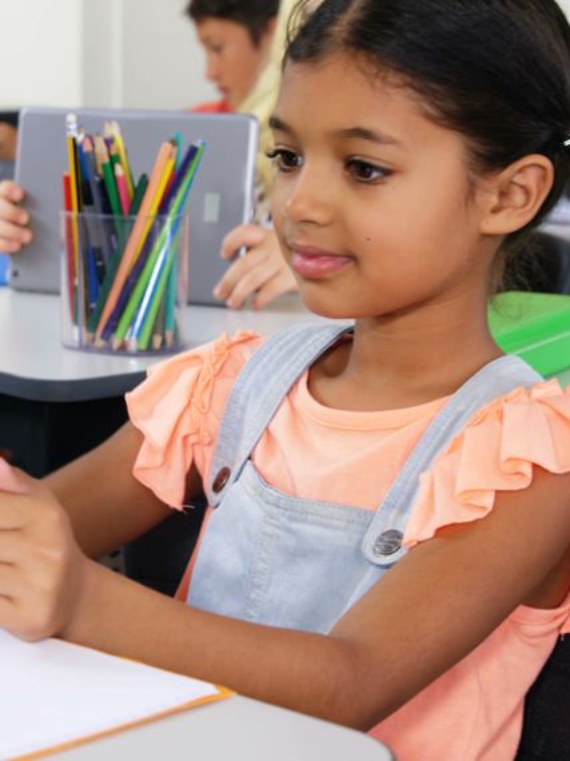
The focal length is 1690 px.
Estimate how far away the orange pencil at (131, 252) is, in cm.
175.9
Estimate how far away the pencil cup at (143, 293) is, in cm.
176.7
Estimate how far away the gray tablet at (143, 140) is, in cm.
201.6
